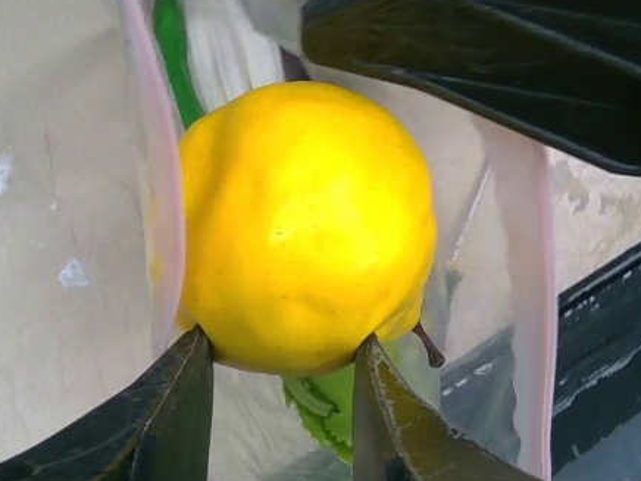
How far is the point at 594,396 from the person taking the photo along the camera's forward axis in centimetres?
51.9

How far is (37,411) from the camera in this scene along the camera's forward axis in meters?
0.373

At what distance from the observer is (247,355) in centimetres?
13.3

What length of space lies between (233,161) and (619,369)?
1.629 ft

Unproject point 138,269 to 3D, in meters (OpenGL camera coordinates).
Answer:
(-0.113, -0.018, -0.393)

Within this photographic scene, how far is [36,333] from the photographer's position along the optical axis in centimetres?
37.2

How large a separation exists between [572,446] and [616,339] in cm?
9.7

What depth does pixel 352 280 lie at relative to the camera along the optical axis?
0.410ft

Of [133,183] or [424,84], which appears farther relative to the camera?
[133,183]

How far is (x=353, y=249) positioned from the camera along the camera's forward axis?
0.407ft

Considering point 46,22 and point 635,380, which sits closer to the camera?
point 46,22

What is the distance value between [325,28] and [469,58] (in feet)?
0.101

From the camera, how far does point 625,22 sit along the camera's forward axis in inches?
4.70

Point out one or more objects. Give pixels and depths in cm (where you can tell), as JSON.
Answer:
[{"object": "clear zip-top bag", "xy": [524, 255]}, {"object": "pink zipper", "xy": [159, 108]}, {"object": "yellow pear", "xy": [303, 225], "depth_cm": 12.2}]

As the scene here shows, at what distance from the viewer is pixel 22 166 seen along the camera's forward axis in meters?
0.368

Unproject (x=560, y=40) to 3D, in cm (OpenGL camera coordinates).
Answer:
(4.6, 3.8, -12.1)

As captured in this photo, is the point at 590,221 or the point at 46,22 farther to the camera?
the point at 590,221

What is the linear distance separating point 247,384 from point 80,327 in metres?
0.113
